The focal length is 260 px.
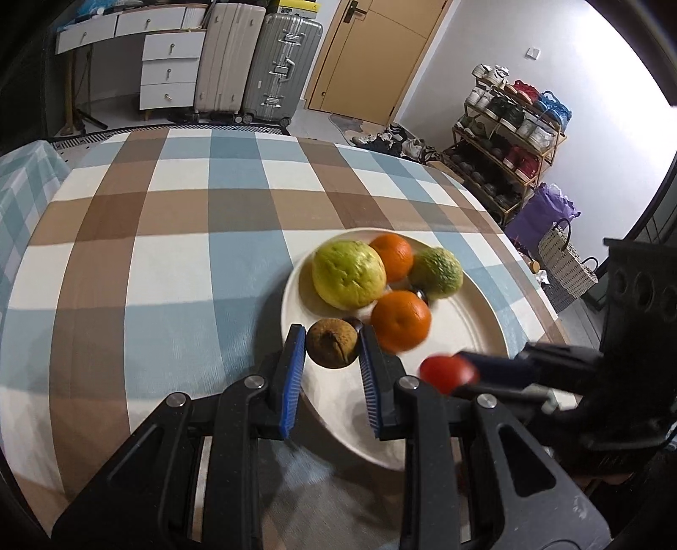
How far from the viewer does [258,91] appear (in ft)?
4.044

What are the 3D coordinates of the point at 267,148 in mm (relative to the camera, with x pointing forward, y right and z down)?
(320, -87, -157)

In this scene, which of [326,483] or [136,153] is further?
[136,153]

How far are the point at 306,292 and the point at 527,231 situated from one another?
4.730 feet

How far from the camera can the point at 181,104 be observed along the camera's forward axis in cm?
111.3

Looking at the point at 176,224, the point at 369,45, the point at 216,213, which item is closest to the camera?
the point at 176,224

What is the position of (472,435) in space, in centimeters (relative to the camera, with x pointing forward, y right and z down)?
(6.0, 4.5, 5.4)

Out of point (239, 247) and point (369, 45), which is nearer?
point (239, 247)

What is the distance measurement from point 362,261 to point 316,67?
213.3 centimetres

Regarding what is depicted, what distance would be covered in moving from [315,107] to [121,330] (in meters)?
2.276

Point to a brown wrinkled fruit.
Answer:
(332, 342)

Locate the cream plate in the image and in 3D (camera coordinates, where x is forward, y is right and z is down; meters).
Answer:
(474, 339), at (0.211, 0.134, 0.070)

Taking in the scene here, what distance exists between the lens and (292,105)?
1.390m

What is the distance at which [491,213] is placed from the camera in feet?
4.599

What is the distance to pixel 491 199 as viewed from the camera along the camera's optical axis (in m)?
1.330

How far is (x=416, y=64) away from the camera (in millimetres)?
1773

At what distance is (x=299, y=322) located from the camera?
164 millimetres

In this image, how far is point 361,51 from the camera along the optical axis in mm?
1589

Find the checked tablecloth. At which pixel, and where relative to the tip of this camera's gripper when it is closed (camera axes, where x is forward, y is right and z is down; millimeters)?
(169, 253), offset (42, -125, -43)

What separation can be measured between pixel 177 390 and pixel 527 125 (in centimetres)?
172.2

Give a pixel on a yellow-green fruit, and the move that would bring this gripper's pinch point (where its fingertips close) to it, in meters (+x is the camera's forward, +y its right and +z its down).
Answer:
[349, 274], offset (0.029, 0.011, -0.029)

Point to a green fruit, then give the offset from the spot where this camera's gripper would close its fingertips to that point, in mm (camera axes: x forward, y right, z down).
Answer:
[436, 273], offset (68, 84, -28)
